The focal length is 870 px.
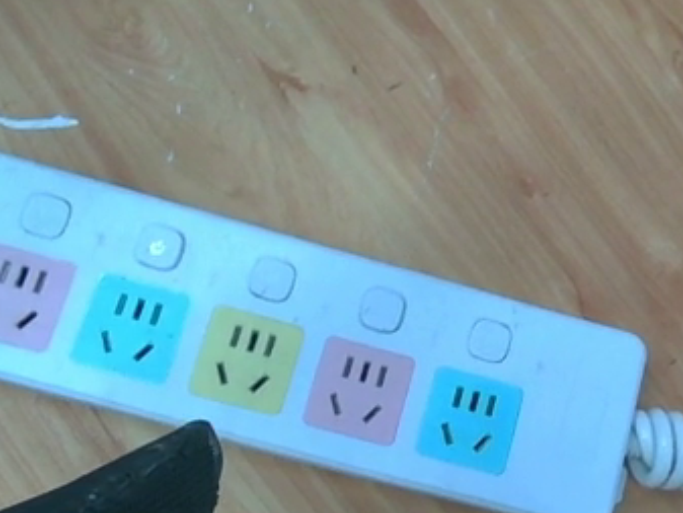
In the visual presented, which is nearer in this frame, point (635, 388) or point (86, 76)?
point (635, 388)

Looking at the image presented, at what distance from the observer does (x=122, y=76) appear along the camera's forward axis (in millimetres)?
388

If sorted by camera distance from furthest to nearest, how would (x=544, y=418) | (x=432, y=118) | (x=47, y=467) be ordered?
(x=432, y=118)
(x=47, y=467)
(x=544, y=418)

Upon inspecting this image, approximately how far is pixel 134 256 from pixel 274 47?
11.4 cm

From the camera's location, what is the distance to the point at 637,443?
318 millimetres

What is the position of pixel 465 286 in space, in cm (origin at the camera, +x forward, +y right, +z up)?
(33.0, 4.8, -1.2)

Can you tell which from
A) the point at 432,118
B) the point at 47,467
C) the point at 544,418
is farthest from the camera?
the point at 432,118

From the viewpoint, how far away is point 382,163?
1.233 ft

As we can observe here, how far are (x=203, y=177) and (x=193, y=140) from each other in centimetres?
1.6

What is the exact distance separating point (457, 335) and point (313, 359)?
0.054 metres

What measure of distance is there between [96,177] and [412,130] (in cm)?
12.9

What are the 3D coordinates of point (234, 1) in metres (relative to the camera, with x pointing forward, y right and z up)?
(0.397, -0.043, 0.108)

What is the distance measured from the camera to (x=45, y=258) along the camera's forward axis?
33.7 centimetres

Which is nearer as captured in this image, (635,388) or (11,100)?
(635,388)

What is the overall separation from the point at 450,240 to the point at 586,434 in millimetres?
101

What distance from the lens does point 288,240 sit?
1.104 ft

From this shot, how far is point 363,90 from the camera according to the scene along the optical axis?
38.5cm

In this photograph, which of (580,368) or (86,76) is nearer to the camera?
(580,368)

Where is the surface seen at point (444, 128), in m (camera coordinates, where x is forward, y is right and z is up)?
(0.380, 0.046, 0.055)

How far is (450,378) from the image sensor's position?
1.051 ft

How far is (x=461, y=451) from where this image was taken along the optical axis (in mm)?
313

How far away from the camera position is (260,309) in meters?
0.330

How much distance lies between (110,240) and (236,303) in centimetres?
5.0
